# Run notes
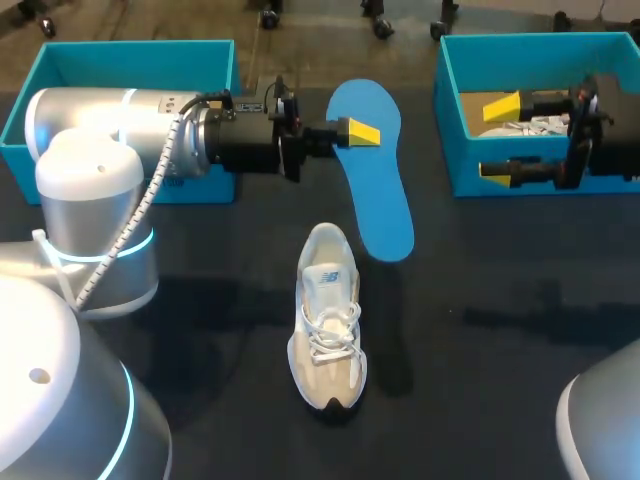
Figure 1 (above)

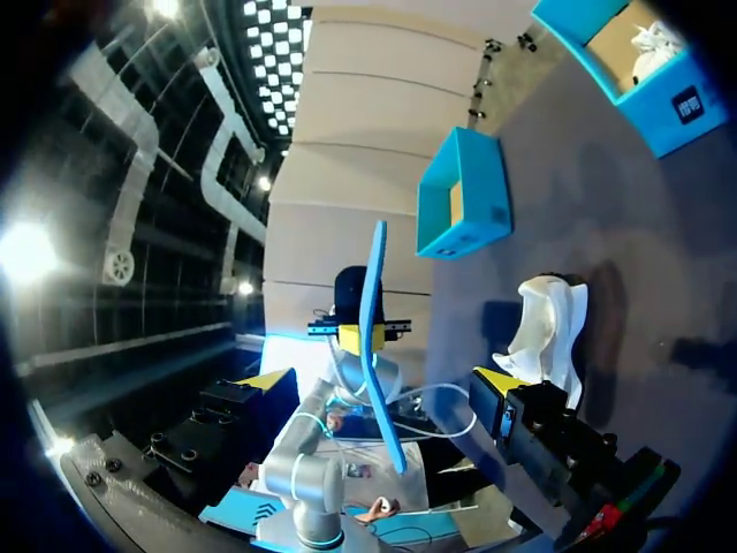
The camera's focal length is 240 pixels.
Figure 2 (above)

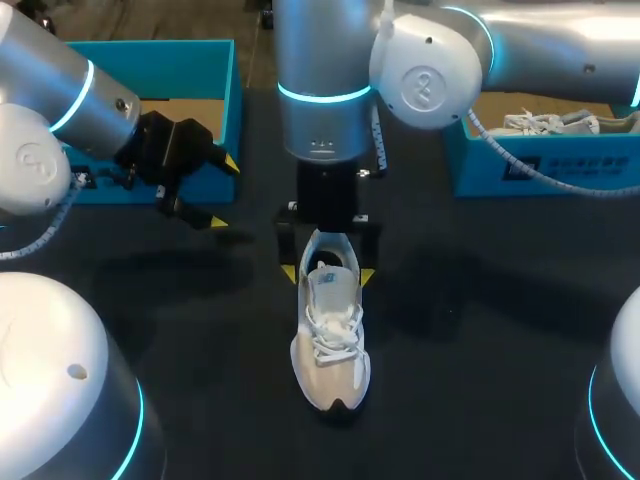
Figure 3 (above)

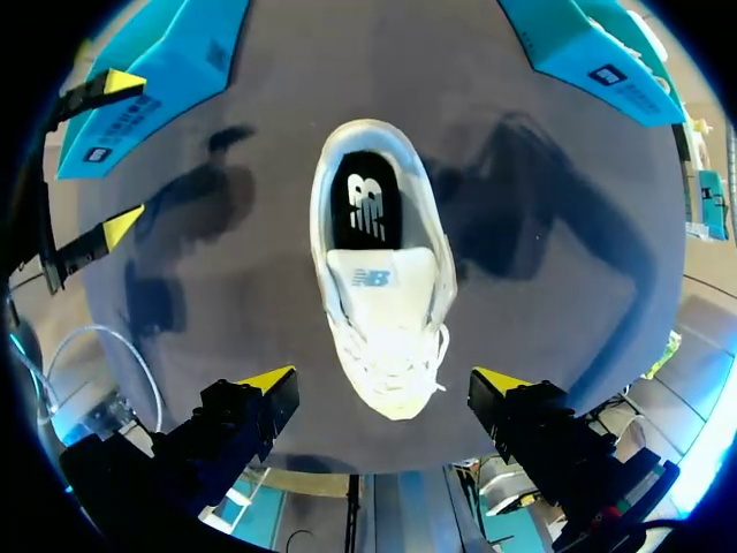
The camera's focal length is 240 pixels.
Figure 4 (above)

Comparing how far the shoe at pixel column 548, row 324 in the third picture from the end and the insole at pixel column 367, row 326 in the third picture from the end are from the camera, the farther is the shoe.
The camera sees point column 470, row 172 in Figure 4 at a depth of 0.23 meters.
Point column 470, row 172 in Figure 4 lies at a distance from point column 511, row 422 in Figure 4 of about 0.24 meters.
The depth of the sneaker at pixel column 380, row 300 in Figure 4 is 0.15 meters.
